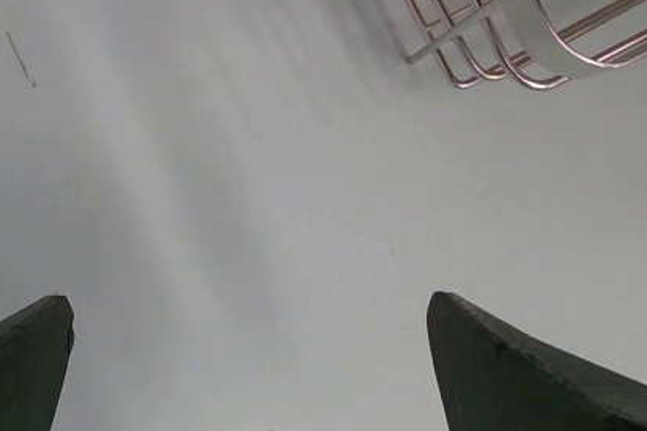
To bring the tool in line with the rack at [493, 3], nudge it right.
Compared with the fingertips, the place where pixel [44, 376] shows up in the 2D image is lower.
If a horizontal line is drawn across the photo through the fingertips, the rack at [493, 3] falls above it.
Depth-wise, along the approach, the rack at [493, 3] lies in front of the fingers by 10 centimetres.
